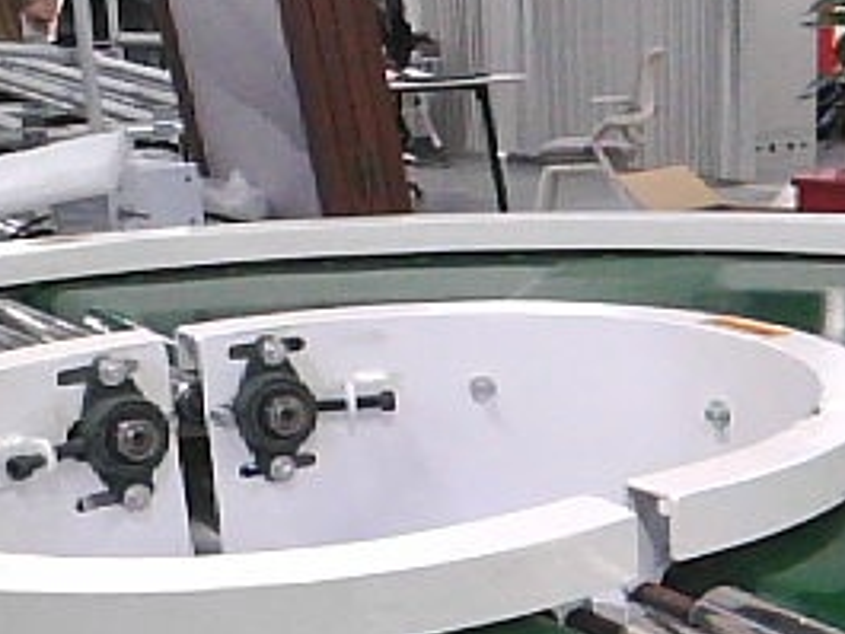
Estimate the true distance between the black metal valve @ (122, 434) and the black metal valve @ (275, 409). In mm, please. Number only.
116

